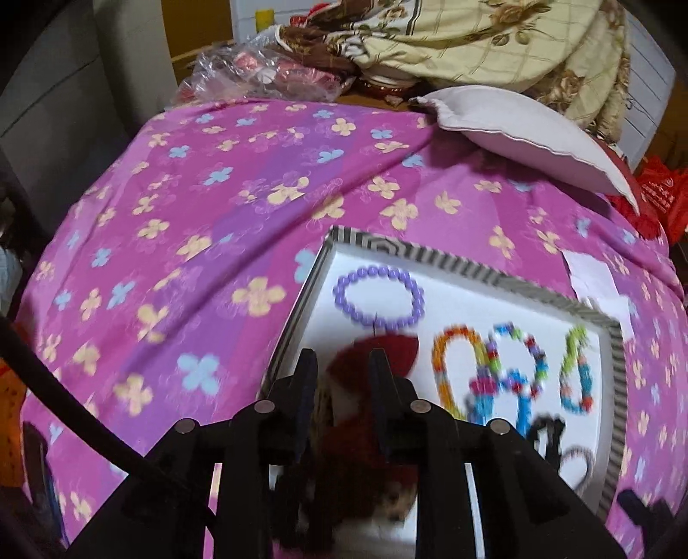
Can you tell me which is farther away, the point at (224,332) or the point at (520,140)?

the point at (520,140)

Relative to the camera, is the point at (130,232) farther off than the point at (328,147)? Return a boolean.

false

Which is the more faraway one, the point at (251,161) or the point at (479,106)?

the point at (251,161)

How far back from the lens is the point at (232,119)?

15.8 in

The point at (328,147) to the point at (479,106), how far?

8.6 in

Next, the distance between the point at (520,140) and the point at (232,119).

19.1 in

